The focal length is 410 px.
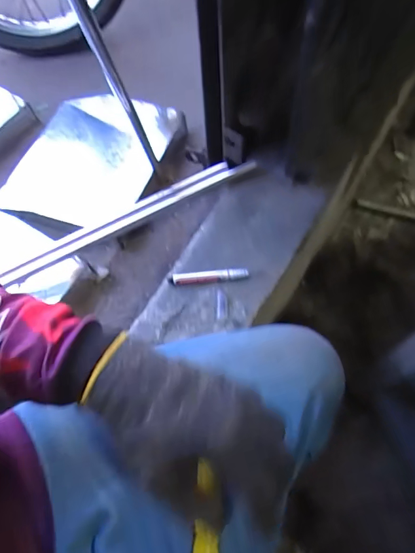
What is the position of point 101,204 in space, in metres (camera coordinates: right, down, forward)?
(-0.230, -0.155, 0.875)

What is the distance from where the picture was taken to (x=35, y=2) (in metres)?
0.909

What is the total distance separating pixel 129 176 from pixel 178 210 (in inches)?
6.05

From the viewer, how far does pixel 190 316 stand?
55.2cm

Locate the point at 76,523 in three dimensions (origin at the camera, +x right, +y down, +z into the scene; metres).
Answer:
(-0.103, 0.194, 0.318)

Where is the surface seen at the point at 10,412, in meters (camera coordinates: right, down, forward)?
(-0.196, 0.135, 0.403)

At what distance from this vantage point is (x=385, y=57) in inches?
35.32

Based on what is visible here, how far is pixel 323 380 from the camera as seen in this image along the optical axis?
0.426m

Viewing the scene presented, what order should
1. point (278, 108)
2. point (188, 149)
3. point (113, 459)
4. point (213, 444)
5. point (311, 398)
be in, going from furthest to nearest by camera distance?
point (188, 149) → point (278, 108) → point (311, 398) → point (113, 459) → point (213, 444)

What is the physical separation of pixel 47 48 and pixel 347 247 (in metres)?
0.858

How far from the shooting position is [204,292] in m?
0.562

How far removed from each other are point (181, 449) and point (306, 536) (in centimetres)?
62.9

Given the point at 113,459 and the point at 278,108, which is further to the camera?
the point at 278,108

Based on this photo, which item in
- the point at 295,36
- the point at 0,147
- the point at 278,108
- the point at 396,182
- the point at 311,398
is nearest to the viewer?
the point at 311,398

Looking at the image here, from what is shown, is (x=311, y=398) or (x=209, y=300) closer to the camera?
(x=311, y=398)

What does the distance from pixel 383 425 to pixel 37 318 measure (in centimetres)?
66.5

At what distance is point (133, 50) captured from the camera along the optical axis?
92.9 centimetres

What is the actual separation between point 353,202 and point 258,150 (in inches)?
19.65

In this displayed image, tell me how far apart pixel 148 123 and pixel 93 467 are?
697 mm

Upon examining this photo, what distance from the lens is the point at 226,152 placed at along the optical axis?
2.175ft

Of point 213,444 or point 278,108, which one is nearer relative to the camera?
point 213,444

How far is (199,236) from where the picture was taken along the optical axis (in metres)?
0.604

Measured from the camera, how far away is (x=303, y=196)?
1.981ft
